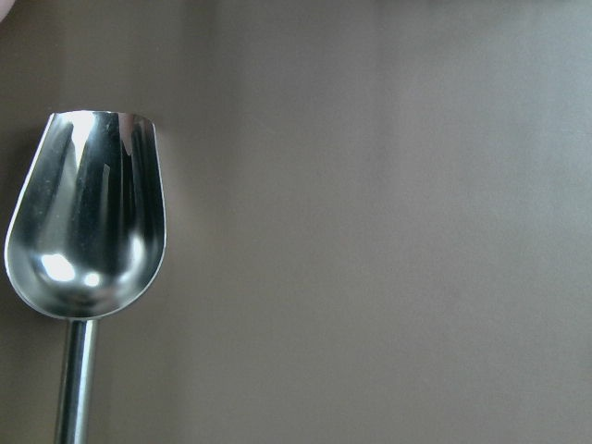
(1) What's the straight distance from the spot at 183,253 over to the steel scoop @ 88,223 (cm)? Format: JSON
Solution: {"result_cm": 6.8}
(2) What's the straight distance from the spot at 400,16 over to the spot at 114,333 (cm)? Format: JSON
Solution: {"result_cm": 32.7}
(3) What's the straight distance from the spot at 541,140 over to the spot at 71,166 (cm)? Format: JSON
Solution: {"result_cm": 36.0}
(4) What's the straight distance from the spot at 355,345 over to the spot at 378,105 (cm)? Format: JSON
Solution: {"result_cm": 18.7}
